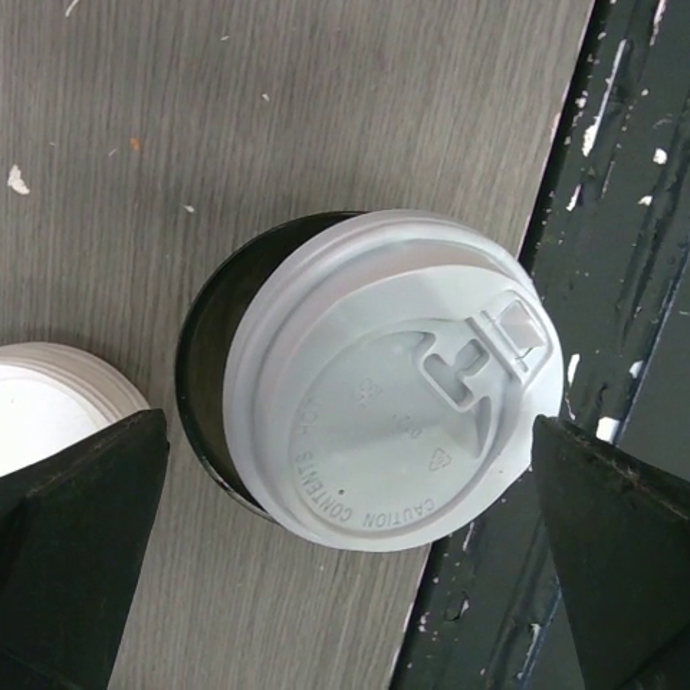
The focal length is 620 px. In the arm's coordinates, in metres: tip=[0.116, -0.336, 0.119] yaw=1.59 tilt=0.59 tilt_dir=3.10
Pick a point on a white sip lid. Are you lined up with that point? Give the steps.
White sip lid: pixel (394, 380)
Spot straight below the gripper: (347, 423)
Offset right in the picture ≈ 0.011 m
Offset up in the picture ≈ 0.012 m
Picture right, in the arm's axes = (cos(yaw), sin(yaw)) = (cos(1.59), sin(1.59)) = (-0.019, 1.000)
Picture up, in the arm's axes = (-sin(yaw), cos(yaw)) = (-1.000, -0.019)
Move = offset right * picture right + offset up * picture up = 0.011 * (-0.019, 1.000) + 0.012 * (-1.000, -0.019) = (-0.012, 0.011) m
Goal = tip + move = (0.116, -0.336) + (-0.012, 0.011) = (0.104, -0.325) m
Distance to move = sqrt((-0.012)^2 + 0.011^2) = 0.016 m
Lined up (within 0.02 m)? 0.016 < 0.02, so yes
